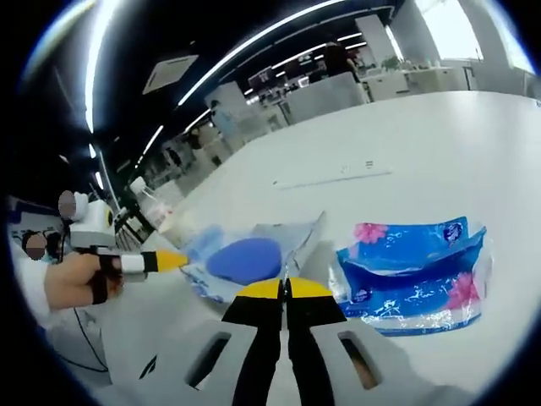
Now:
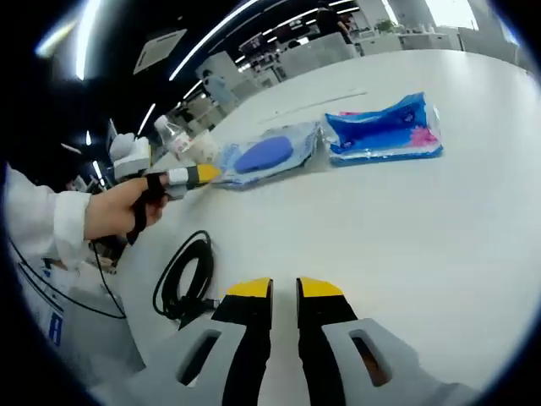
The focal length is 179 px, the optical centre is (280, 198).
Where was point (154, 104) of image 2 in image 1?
[161, 126]
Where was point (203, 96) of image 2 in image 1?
[210, 124]
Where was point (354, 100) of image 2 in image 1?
[374, 185]
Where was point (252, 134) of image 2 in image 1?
[242, 209]
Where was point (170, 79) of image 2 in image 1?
[179, 103]
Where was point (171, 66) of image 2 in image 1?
[180, 91]
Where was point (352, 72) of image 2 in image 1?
[367, 126]
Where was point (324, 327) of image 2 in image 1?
on the gripper
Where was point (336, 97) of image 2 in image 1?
[349, 174]
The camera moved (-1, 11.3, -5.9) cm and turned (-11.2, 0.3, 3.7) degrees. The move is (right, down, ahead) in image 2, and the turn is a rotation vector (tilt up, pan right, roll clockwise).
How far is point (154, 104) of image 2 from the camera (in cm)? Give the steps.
Same point in image 1: (161, 126)
Lens distortion: too large to triangulate
Estimated depth ≈ 360.4 cm
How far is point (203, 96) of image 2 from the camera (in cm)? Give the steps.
Same point in image 1: (210, 124)
Lens distortion: too large to triangulate
Estimated depth ≈ 386.2 cm
